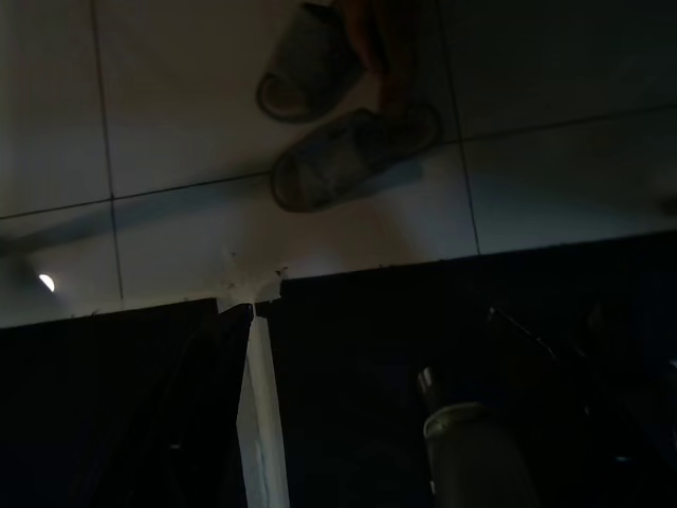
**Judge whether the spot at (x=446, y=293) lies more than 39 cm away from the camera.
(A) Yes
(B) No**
A

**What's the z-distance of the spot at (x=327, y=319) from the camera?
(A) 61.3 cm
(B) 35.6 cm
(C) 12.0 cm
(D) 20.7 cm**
A

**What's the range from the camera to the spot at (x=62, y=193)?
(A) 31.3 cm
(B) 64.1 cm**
B

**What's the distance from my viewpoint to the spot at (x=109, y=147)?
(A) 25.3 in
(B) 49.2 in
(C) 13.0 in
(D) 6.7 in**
A

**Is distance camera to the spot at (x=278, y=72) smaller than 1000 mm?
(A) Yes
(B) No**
A

